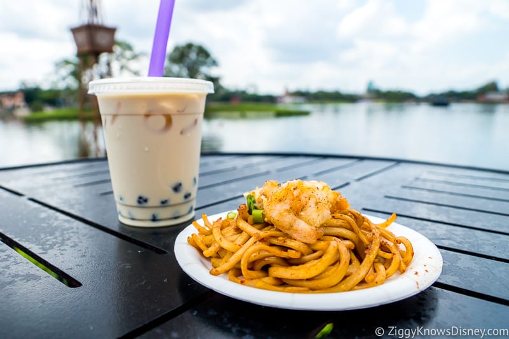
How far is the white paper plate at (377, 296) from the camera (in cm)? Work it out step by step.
Edges: (179, 265), (443, 264)
Actual span ~ 11.9 cm
Span in the image = sqrt((443 - 179)**2 + (265 - 264)**2) = 264 px
Focal length ~ 390 px
Distance from the camera = focal length * actual span / span in the image = 390 * 11.9 / 264 = 17.6 cm
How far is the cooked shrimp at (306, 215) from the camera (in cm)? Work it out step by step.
Edges: (256, 204), (349, 204)
Actual span ~ 5.1 cm
Span in the image = 349 - 256 = 93 px
Distance from the camera = focal length * actual span / span in the image = 390 * 5.1 / 93 = 21.4 cm
